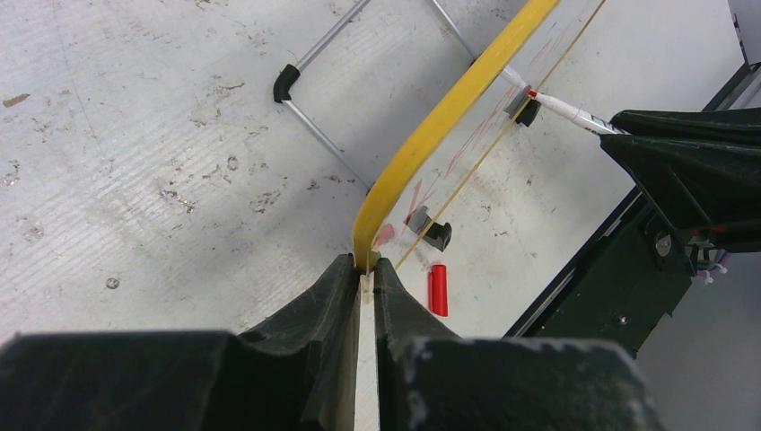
What's the remaining forward stroke to the small red marker cap at (437, 277), in inches? Tell me briefly. Around 3.2 in forward.
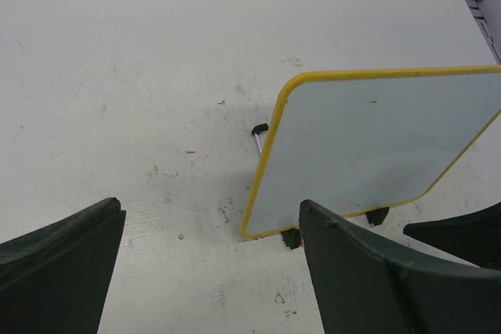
What's the remaining forward stroke to the whiteboard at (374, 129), in inches? Tell me briefly. Around 5.1 in forward.
